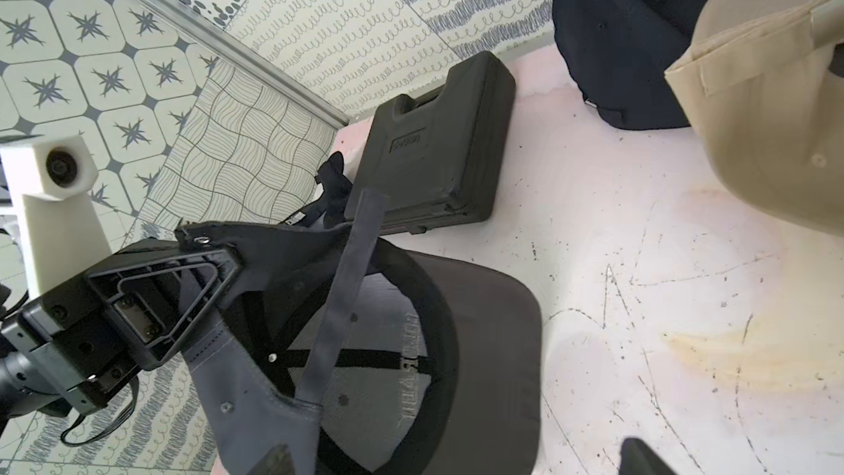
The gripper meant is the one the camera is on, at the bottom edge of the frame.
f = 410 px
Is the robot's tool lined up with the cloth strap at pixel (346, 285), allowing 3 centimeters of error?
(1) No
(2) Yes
1
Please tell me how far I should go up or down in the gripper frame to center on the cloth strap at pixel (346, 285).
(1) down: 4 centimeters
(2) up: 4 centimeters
1
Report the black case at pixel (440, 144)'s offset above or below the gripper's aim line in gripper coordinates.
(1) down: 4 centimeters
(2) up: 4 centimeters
1
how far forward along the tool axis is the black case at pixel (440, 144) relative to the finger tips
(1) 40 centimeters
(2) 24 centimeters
1
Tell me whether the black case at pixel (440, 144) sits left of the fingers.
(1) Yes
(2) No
1
